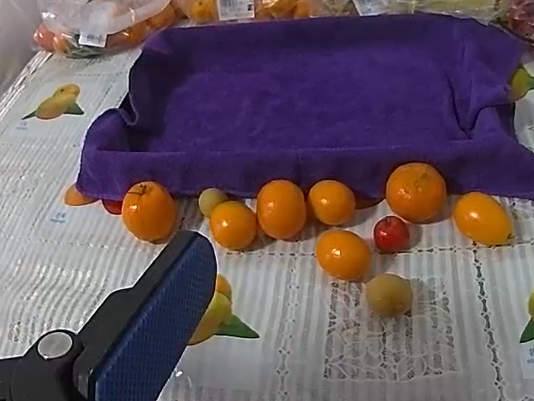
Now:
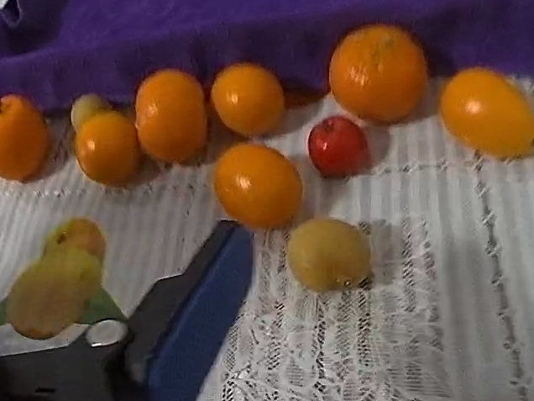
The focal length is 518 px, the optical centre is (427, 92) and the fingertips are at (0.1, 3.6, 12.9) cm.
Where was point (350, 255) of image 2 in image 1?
[404, 296]
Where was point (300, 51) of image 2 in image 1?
[365, 174]
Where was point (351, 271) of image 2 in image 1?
[404, 304]
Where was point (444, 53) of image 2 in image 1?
[456, 181]
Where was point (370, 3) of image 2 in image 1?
[408, 145]
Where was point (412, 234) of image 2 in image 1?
[435, 287]
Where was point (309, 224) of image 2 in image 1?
[375, 279]
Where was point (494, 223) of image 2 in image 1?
[483, 282]
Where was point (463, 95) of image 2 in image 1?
[467, 208]
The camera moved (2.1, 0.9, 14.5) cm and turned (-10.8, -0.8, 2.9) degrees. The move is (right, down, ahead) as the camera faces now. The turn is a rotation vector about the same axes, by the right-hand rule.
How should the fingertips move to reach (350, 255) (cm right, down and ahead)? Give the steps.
Same point in image 1: (404, 296)
Lens distortion: significant, but it mostly cancels in the depth
Corrected for the turn = (404, 296) rotated by (10.8, 0.8, -2.9) degrees = (420, 190)
Shift in x = 420 − 350 = 70 px
Pixels from centre = 420 − 427 = -7 px
Depth = (focal length × move right − pixels from centre × move ahead) / shift = (518 × 2.1 − (-7) × 14.5) / 70 = (1087.8 − (-101.5)) / 70 = 1189.3 / 70 = 17.0 cm
Right of the camera ≈ -2.6 cm
Down from the camera ≈ 5.6 cm
From the fingertips = (right, down, depth) − fingertips = (-2.6, 5.6, 17.0) − (0.1, 3.6, 12.9) = (-2.7, 2.0, 4.1) cm
Between the fingers? no
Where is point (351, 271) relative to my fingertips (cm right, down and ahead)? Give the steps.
Same point in image 1: (404, 304)
Lens distortion: too large to triangulate
Depth ≈ 16.9 cm
Right of the camera ≈ -2.6 cm
Down from the camera ≈ 6.1 cm
From the fingertips = (right, down, depth) − fingertips = (-2.6, 6.1, 16.9) − (0.1, 3.6, 12.9) = (-2.7, 2.5, 4.0) cm
Between the fingers? no
